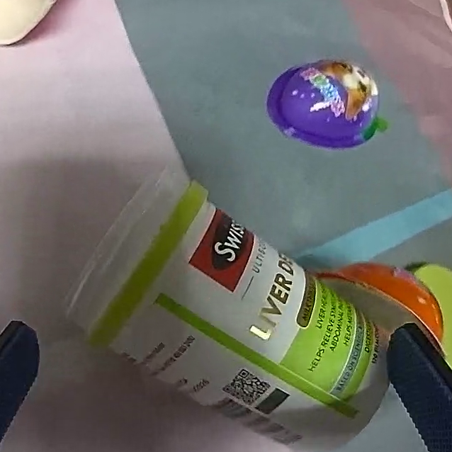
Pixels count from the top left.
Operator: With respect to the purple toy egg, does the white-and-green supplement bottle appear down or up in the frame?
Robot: down
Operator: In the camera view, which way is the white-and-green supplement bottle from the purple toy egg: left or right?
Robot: left
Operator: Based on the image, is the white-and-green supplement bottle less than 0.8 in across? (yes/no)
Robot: no
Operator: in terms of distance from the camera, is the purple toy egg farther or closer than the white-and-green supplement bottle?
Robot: farther
